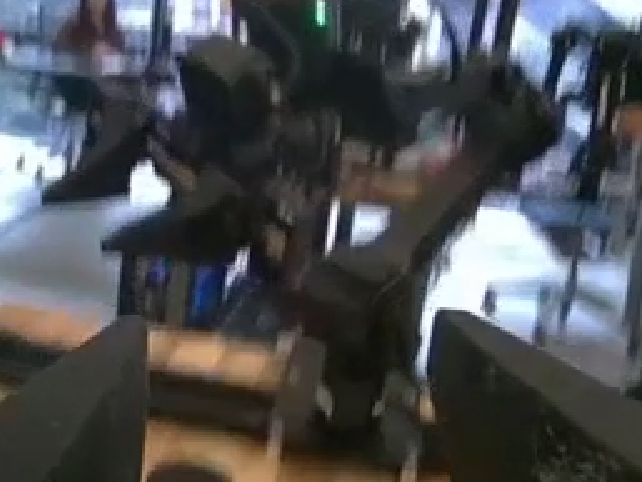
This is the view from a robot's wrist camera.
When you look at this picture and think about how far things are from the camera, which would you say is nearer, the point at column 146, row 121 or the point at column 365, row 310?
the point at column 146, row 121
distance camera the point at column 340, row 340
0.666 m
In this picture, how far from the camera is the point at column 48, row 38?
4.356 m
Checking: how far is the point at column 126, row 111 from my camera right now?
0.484 m
